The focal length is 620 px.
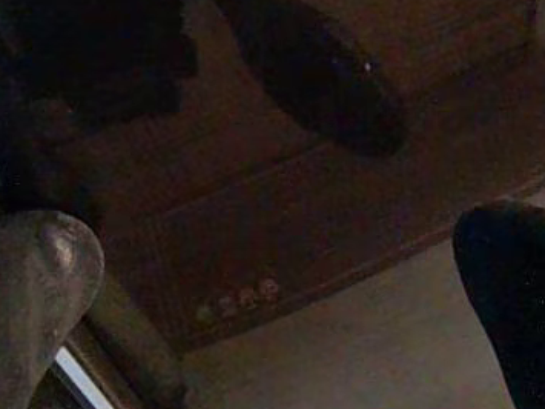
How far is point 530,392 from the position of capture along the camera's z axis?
8.7cm

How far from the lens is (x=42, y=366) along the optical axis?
8.0 cm

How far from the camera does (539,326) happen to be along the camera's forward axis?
8.2cm

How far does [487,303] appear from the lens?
96 millimetres

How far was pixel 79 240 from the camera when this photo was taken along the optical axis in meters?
0.09

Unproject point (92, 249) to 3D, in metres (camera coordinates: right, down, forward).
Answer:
(-0.028, 0.007, 0.095)

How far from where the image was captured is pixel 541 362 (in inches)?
3.29

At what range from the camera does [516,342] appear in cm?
8.8

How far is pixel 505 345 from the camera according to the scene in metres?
0.09

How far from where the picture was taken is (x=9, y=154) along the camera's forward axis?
0.10m
